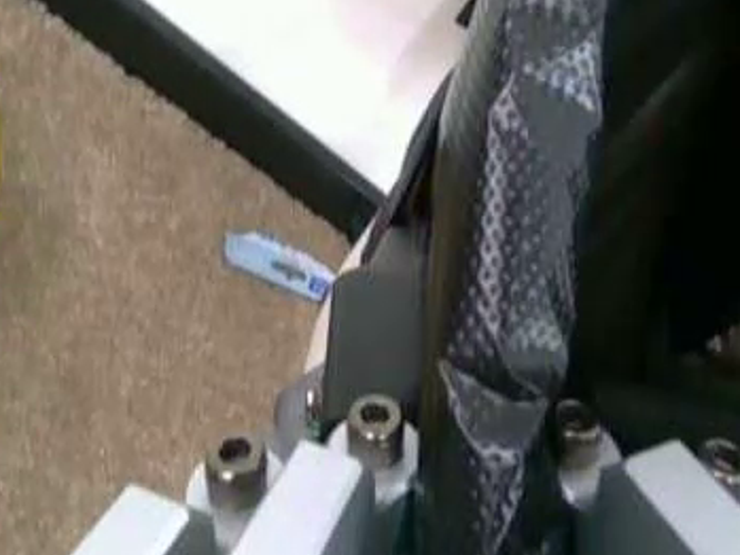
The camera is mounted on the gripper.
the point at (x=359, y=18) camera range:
42 centimeters.
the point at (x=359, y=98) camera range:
47 centimeters.
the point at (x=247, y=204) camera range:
51 centimeters.
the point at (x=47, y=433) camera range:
39 centimeters.
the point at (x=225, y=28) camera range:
44 centimeters.
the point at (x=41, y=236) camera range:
41 centimeters.
